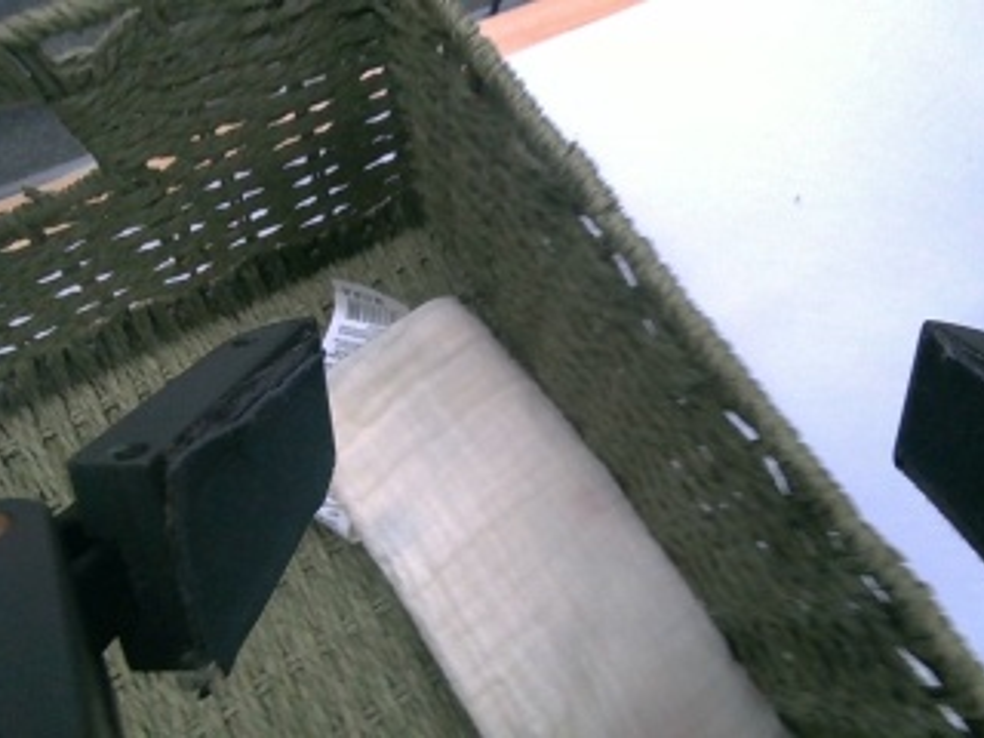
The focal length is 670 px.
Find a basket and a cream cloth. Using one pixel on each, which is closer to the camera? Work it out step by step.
Basket: at (321, 139), depth ≈ 21.9 cm
Cream cloth: at (570, 634), depth ≈ 18.8 cm
Compare the depths: 18.8 < 21.9
Closer to the camera: cream cloth
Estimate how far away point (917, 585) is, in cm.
11.0
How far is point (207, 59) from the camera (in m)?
0.17
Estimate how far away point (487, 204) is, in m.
0.19
